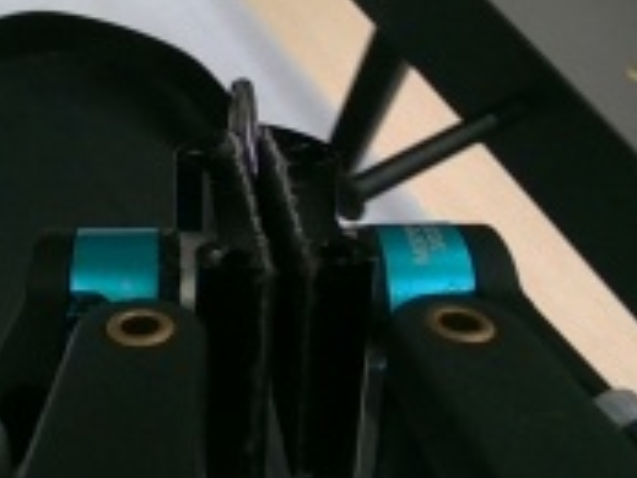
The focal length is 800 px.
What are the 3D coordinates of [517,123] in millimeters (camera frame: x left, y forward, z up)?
(-36, 156, 22)

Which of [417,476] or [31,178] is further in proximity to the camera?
[31,178]

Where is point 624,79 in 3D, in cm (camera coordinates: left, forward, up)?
(-49.3, 141.4, 26.8)

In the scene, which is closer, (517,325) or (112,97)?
(517,325)

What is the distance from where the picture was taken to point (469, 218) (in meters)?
0.380

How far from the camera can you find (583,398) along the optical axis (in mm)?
67

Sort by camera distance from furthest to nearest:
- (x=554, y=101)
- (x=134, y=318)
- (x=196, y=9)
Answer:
(x=196, y=9) → (x=554, y=101) → (x=134, y=318)

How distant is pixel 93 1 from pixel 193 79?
8.0cm

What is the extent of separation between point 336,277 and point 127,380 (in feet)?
0.087

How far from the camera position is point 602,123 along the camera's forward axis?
0.143 m

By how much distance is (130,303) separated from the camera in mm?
74

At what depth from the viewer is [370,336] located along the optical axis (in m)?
0.086

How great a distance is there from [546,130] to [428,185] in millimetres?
227

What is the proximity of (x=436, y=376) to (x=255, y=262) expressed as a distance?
25 millimetres

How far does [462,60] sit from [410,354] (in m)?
0.100

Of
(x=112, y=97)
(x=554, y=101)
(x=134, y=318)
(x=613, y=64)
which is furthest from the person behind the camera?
(x=613, y=64)

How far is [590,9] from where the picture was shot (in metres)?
1.463

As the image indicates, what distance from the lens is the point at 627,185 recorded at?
0.145 m

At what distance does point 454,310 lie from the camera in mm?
77

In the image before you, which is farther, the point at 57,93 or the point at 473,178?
the point at 473,178

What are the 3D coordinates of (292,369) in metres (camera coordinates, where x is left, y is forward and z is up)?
(0.003, 0.087, -0.014)

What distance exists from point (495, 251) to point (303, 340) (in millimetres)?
23

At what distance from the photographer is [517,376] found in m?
0.069
